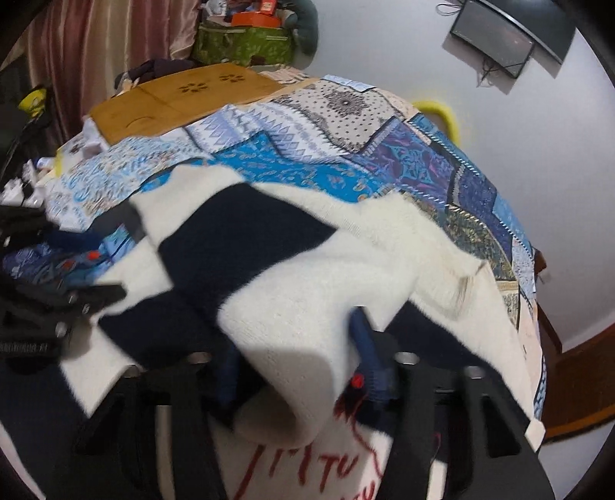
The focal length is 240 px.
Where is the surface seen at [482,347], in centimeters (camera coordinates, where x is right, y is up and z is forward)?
(15.9, -8.1, 15.0)

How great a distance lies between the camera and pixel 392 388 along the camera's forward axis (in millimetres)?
64

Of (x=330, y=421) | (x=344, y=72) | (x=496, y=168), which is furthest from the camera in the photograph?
(x=344, y=72)

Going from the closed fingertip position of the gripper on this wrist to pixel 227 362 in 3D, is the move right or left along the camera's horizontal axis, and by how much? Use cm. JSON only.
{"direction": "left", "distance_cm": 2.7}

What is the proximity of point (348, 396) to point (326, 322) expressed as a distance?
0.177ft

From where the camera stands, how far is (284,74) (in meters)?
0.71

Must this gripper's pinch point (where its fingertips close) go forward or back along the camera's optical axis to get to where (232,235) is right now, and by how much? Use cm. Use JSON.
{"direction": "forward", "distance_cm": 2.2}

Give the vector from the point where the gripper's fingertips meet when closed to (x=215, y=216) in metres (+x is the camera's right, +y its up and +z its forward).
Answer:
(-0.062, 0.064, 0.033)

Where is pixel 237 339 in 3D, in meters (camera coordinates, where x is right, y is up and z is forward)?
(-0.028, -0.037, 0.097)

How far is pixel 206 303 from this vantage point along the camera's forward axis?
0.13 metres

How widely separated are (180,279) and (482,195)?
624 mm

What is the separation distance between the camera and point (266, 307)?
10.8cm

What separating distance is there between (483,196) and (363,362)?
58.5 cm

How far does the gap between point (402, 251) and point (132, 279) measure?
210mm

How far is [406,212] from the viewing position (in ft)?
0.69

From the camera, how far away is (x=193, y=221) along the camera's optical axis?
16.1 cm

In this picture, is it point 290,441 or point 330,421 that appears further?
point 330,421

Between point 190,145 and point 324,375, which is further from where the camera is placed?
point 190,145

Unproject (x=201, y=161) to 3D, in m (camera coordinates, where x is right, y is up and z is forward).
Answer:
(-0.127, 0.121, 0.272)

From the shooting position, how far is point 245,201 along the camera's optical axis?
0.564 ft

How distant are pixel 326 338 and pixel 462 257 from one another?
18.1cm

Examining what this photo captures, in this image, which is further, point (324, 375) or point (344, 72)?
point (344, 72)

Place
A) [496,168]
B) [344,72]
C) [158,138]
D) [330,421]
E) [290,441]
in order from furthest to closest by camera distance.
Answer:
[344,72]
[496,168]
[158,138]
[330,421]
[290,441]

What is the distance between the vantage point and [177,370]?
0.07 meters

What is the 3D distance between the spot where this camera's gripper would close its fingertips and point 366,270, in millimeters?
47

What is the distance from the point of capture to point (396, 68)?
3.061 ft

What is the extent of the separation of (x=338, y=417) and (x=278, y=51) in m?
1.64
